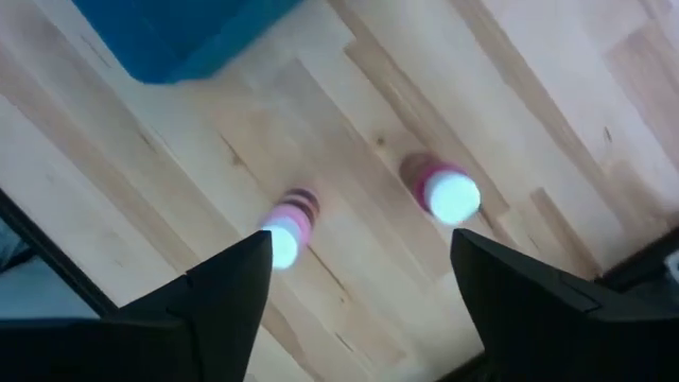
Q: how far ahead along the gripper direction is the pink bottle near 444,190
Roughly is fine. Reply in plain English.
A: In the gripper's forward direction, the gap from the tips to the pink bottle near 444,190 measures 3 in.
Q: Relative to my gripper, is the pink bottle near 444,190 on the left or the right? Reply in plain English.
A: The lateral correction needed for the pink bottle near 444,190 is to the right.
